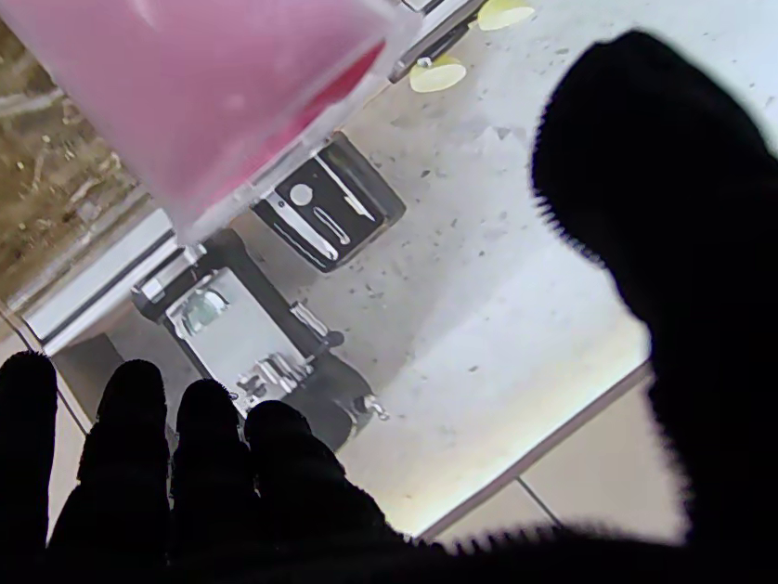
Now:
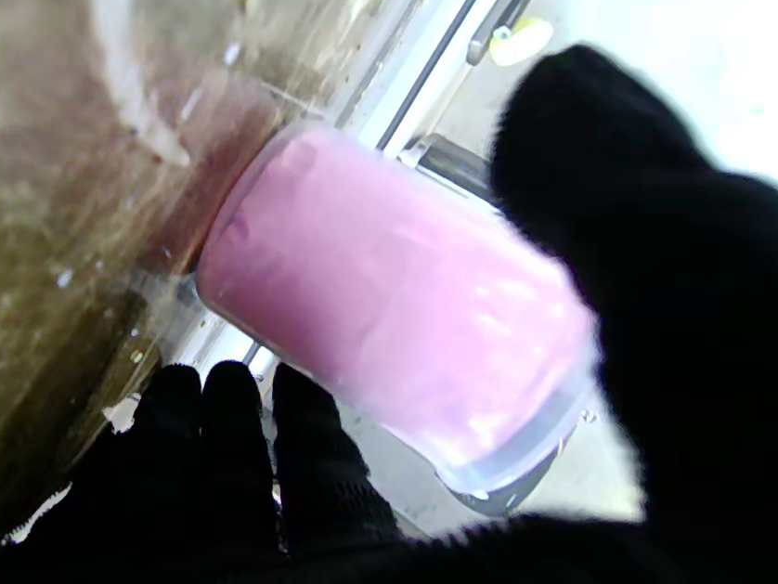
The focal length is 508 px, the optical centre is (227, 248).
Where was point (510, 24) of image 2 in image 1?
[433, 57]
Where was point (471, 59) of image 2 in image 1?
[393, 77]
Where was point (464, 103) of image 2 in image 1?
[379, 113]
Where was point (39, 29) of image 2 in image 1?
out of view
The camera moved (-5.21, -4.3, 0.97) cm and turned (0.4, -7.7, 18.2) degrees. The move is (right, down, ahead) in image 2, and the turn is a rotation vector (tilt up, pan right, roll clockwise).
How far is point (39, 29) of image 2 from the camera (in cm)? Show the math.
In image 1: out of view, so can't triangulate
Depth ≈ 3.9 cm
